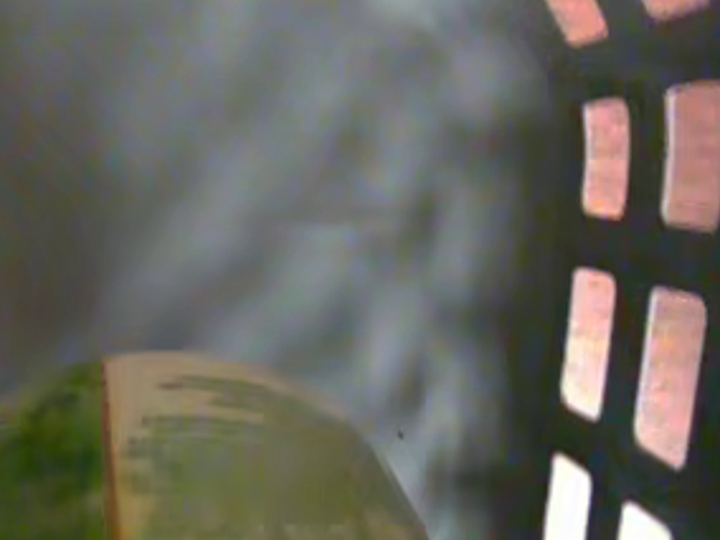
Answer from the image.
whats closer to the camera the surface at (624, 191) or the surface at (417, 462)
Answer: the surface at (624, 191)
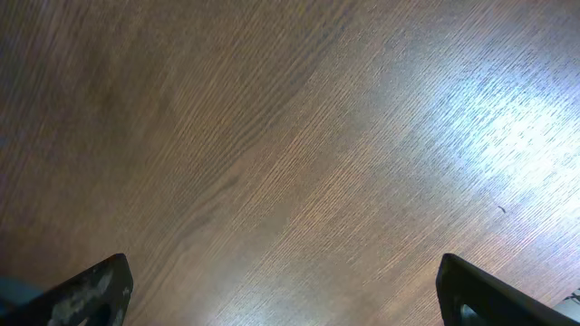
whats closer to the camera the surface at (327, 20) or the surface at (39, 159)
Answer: the surface at (327, 20)
